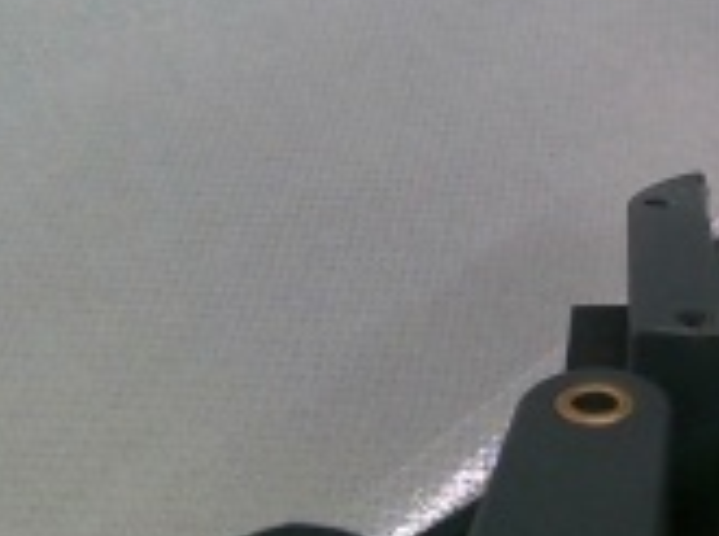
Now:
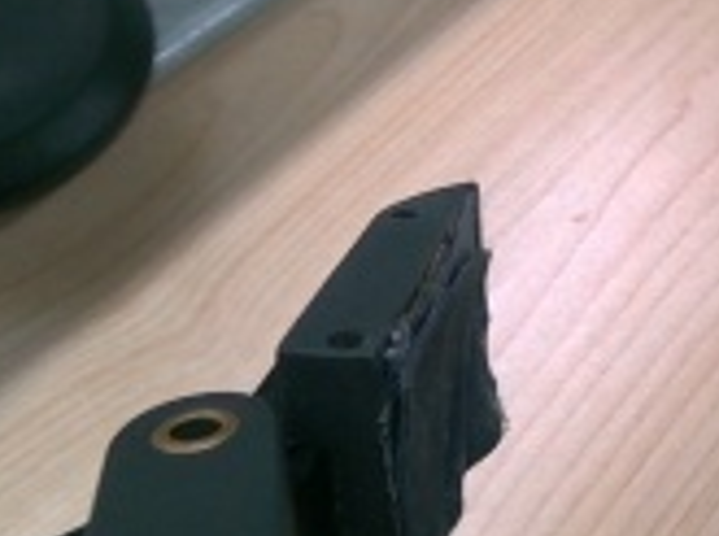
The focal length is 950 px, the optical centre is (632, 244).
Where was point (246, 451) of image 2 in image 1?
on the gripper
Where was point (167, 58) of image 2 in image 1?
out of view
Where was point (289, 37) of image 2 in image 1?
out of view
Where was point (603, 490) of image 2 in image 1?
out of view
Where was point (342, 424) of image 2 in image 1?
on the gripper
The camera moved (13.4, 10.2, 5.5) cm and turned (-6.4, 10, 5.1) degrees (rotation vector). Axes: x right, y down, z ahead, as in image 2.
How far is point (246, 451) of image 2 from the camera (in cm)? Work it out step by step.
Same point in image 1: it moves with the camera, so can't triangulate
Depth ≈ 6.7 cm
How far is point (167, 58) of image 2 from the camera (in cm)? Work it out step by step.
Same point in image 1: out of view, so can't triangulate
Depth ≈ 24.7 cm
